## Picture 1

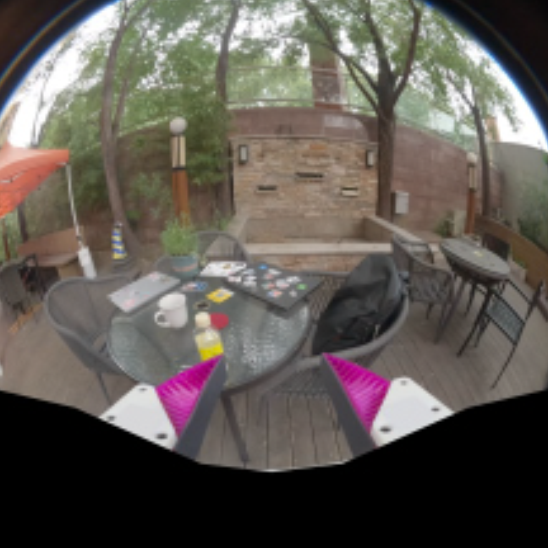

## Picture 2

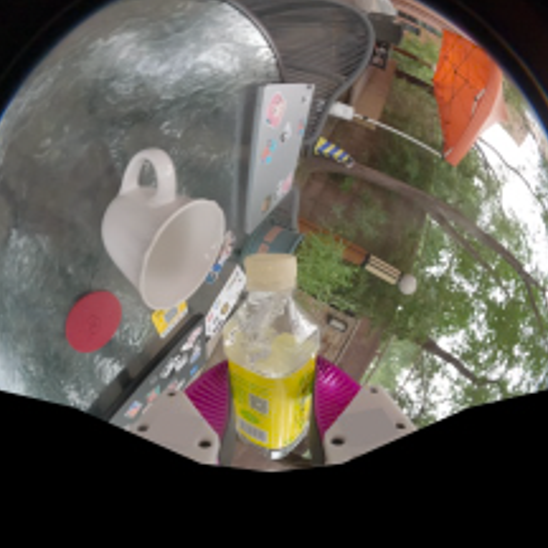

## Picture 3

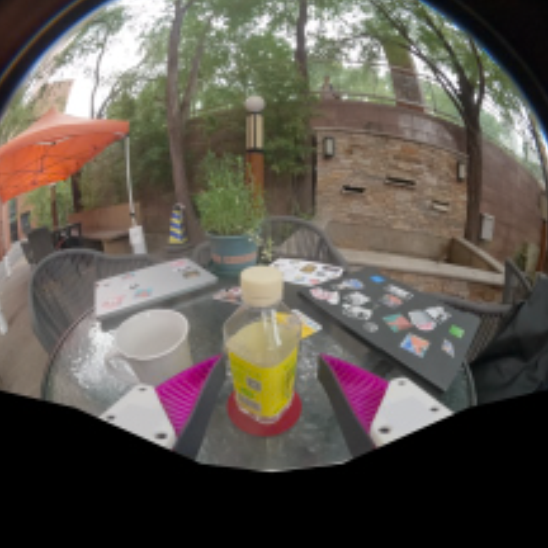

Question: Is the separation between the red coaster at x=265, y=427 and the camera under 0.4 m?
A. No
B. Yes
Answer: B.

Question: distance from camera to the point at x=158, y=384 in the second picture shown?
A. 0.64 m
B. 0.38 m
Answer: B.

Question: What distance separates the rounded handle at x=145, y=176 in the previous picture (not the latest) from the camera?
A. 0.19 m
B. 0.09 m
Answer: A.

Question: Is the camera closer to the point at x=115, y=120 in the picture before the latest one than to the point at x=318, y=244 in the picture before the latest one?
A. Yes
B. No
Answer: A.

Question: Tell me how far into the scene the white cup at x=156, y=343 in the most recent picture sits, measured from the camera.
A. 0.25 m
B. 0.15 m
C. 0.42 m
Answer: A.

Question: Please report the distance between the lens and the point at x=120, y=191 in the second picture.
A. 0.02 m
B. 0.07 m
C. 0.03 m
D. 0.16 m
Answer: D.

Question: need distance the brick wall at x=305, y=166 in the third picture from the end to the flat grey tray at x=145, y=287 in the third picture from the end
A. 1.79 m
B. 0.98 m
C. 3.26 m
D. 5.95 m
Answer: C.

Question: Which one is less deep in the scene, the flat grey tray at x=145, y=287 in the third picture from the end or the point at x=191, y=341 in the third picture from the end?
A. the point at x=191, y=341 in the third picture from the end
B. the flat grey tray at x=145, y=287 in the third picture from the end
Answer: A.

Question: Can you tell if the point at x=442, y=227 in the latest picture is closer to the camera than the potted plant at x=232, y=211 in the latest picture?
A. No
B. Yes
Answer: A.

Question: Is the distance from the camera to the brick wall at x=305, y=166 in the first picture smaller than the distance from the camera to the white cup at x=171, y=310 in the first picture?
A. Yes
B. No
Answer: B.

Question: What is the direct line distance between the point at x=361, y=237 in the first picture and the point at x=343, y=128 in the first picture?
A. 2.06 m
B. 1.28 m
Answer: A.

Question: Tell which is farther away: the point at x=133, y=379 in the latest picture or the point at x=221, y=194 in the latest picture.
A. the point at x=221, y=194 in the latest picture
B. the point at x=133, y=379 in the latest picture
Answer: A.

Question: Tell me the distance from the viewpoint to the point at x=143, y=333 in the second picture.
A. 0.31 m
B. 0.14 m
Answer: A.

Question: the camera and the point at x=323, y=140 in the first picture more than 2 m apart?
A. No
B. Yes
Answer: B.

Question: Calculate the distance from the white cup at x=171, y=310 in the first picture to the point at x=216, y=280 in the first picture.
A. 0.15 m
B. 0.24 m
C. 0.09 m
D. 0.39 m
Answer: D.

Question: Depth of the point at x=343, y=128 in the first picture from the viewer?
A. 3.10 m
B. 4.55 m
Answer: A.

